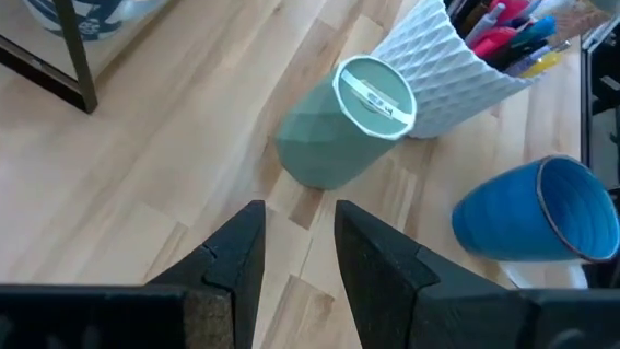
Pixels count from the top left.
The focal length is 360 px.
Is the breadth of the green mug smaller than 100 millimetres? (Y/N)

Y

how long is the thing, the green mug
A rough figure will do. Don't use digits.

One hundred twenty-two millimetres

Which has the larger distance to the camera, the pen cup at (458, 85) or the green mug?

The pen cup

